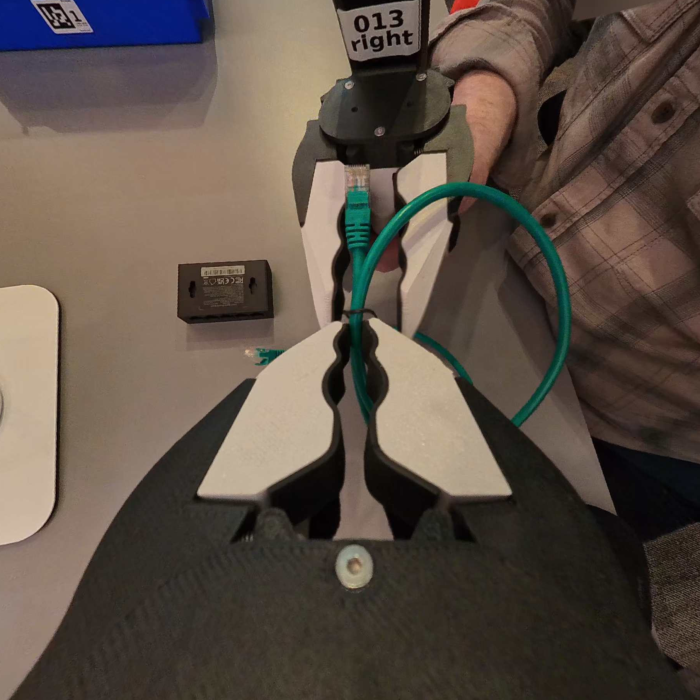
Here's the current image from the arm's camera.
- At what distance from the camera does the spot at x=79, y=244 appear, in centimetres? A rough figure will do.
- 32 cm
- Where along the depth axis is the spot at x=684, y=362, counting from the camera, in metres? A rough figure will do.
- 0.23 m
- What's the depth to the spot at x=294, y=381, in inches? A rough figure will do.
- 4 in
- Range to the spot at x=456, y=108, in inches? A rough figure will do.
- 7 in
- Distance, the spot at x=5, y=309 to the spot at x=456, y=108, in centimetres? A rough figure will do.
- 41 cm
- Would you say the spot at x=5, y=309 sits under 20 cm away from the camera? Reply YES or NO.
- NO
